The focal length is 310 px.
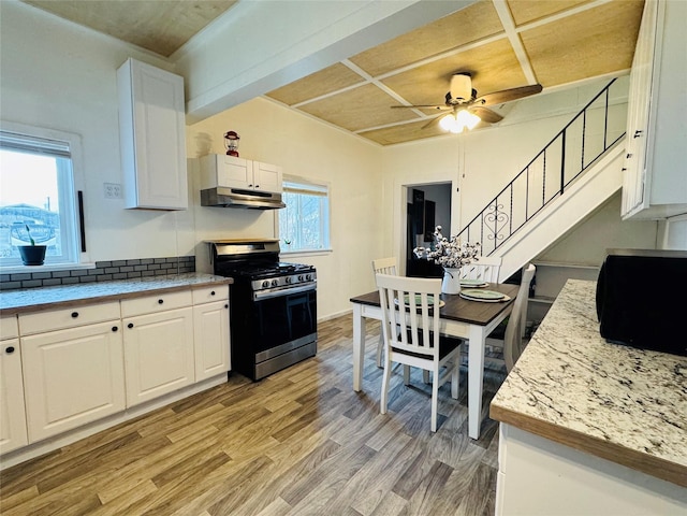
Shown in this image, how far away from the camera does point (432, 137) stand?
4977mm

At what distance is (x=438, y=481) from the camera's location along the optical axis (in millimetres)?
1686

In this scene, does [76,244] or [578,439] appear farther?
[76,244]

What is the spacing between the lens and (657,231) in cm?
344

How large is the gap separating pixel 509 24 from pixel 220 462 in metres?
3.51

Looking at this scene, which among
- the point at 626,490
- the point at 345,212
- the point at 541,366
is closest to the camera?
the point at 626,490

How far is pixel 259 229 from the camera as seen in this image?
11.9 ft

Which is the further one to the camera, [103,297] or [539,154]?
[539,154]

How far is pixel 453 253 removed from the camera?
103 inches

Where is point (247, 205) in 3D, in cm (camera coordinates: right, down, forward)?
(-97, -53, 313)

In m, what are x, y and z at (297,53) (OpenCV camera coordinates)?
(-0.28, -1.26, 1.91)

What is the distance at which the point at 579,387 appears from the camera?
848 millimetres

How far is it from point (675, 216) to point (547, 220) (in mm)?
1349

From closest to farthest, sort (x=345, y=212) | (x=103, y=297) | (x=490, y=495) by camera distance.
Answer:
1. (x=490, y=495)
2. (x=103, y=297)
3. (x=345, y=212)

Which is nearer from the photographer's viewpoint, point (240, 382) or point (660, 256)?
point (660, 256)

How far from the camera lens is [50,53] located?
7.45ft

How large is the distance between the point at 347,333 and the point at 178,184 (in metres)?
2.58

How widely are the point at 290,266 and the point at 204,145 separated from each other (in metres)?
1.48

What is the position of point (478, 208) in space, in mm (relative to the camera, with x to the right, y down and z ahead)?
(2028, -751, 4676)

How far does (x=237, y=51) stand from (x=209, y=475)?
280cm

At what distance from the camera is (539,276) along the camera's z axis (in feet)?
14.4

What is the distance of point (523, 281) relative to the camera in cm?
249

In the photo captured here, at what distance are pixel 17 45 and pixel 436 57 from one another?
10.2ft
